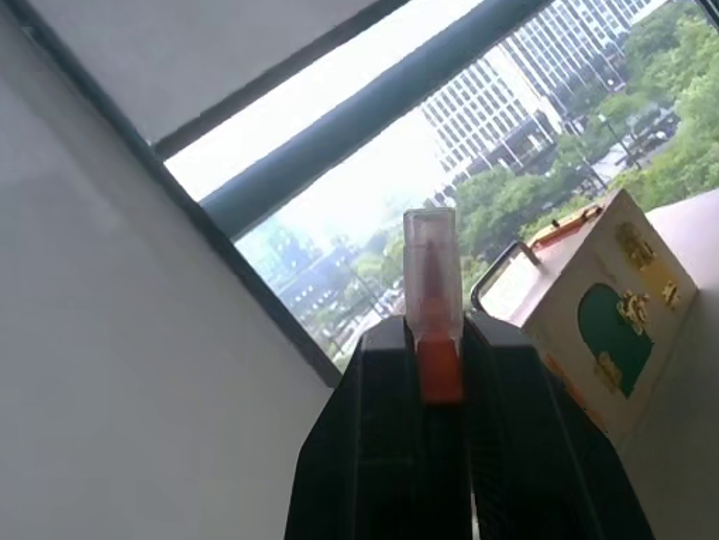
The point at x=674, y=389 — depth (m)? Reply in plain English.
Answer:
The point at x=674, y=389 appears at a camera distance of 0.408 metres.
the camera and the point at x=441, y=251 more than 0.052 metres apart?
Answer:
yes
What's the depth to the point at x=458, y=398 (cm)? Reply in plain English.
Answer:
Looking through the camera, the point at x=458, y=398 is about 8.1 centimetres away.
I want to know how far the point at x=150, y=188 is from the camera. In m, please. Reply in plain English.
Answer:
Relative to the camera, the point at x=150, y=188 sits at a depth of 0.736 metres.
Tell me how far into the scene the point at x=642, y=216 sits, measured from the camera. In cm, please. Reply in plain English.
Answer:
The point at x=642, y=216 lies at roughly 49.0 centimetres from the camera.
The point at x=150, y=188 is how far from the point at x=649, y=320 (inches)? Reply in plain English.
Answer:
A straight line from the point at x=649, y=320 to the point at x=150, y=188 would be 23.9 inches long.
